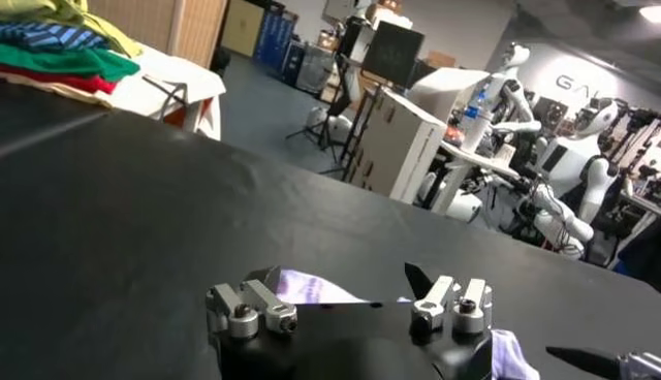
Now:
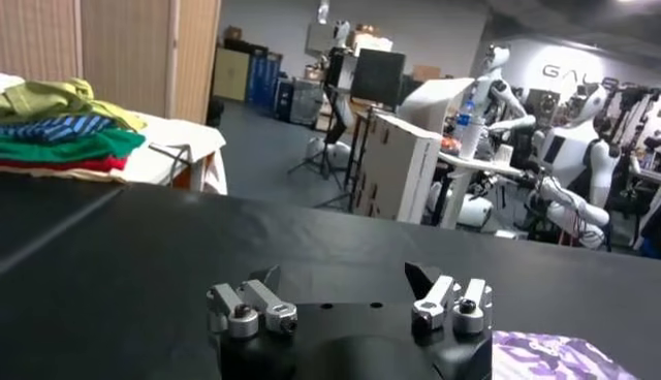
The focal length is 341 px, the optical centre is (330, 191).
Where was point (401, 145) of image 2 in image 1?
[404, 126]
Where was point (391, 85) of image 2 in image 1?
[405, 65]
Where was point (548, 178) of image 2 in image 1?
[543, 185]
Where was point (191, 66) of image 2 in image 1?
[202, 6]
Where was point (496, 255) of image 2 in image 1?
[484, 250]
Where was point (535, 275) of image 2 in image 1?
[521, 274]
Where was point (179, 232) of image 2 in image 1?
[160, 168]
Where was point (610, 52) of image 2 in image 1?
[627, 73]
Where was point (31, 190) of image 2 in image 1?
[4, 96]
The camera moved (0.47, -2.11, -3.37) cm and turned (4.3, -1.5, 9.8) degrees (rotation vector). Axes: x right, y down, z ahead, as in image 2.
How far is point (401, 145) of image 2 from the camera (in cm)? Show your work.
In image 1: (404, 126)
Lens distortion: small
With the camera's turn undone = (404, 126) rotated by (-4.3, 1.5, -9.8) degrees = (402, 140)
Disparity in y = 140 − 145 = -5 px, too small to triangulate
Depth by eye ≈ 153.7 cm
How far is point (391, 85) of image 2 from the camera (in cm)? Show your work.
In image 1: (405, 65)
Lens distortion: small
With the camera's turn undone = (405, 65) rotated by (-4.3, 1.5, -9.8) degrees = (392, 81)
Disparity in y = 81 − 85 = -4 px, too small to triangulate
Depth by eye ≈ 223.6 cm
